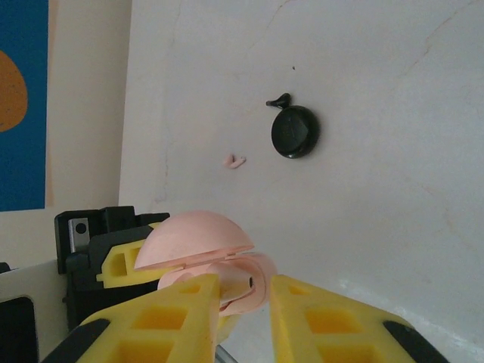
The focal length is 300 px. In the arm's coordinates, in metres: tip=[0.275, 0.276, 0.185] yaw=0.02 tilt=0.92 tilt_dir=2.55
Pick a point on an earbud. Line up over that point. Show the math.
Earbud: pixel (249, 282)
Spot straight below the gripper: (421, 230)
Gap right in the picture ≈ -0.006 m
Gap up in the picture ≈ -0.002 m
Picture right, in the arm's axes = (cos(yaw), sin(yaw)) = (cos(0.02), sin(0.02)) = (1.000, 0.020)
Picture up, in the arm's axes = (-sin(yaw), cos(yaw)) = (-0.020, 1.000)
Move = gap right × picture right + gap up × picture up = -0.006 × (1.000, 0.020) + (-0.002) × (-0.020, 1.000) = (-0.006, -0.002) m
Goal = tip + move = (0.275, 0.276) + (-0.006, -0.002) = (0.269, 0.274) m
Distance to move = √((-0.006)² + (-0.002)²) = 0.006 m
Already lined up (within 0.02 m)? 0.006 < 0.02, so yes
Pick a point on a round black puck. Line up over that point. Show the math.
Round black puck: pixel (295, 131)
Spot straight below the gripper: (421, 230)
Gap right in the picture ≈ -0.096 m
Gap up in the picture ≈ 0.080 m
Picture right, in the arm's axes = (cos(yaw), sin(yaw)) = (cos(0.02), sin(0.02)) = (1.000, 0.020)
Picture up, in the arm's axes = (-sin(yaw), cos(yaw)) = (-0.020, 1.000)
Move = gap right × picture right + gap up × picture up = -0.096 × (1.000, 0.020) + 0.080 × (-0.020, 1.000) = (-0.098, 0.078) m
Goal = tip + move = (0.275, 0.276) + (-0.098, 0.078) = (0.177, 0.354) m
Distance to move = √((-0.098)² + 0.078²) = 0.125 m
Already lined up (within 0.02 m)? 0.125 ≥ 0.02, so no
